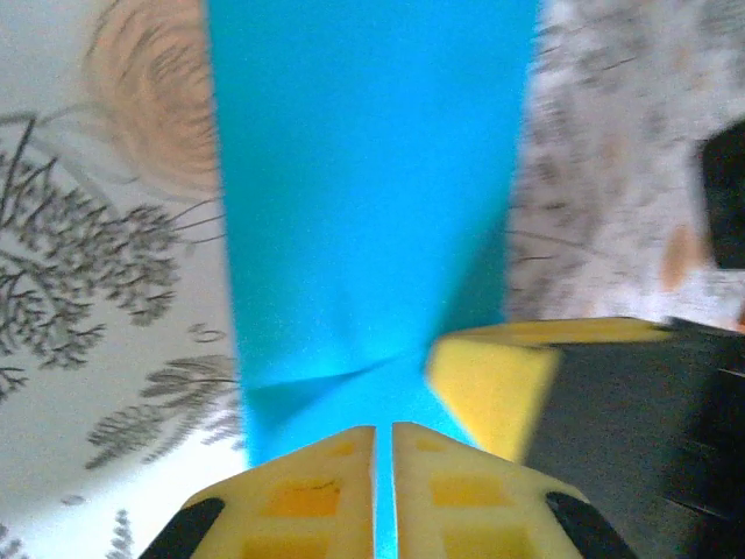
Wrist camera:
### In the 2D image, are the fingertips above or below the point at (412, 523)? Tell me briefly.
In the 2D image, the fingertips are above the point at (412, 523).

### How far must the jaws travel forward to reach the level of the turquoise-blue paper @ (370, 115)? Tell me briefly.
Looks like 4.8 centimeters.

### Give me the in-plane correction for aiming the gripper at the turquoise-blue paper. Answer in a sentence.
The move is 0.3 centimeters left and 6.0 centimeters up.

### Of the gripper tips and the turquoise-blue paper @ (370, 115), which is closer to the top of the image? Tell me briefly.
The turquoise-blue paper @ (370, 115) is closer to the top edge than the gripper tips.

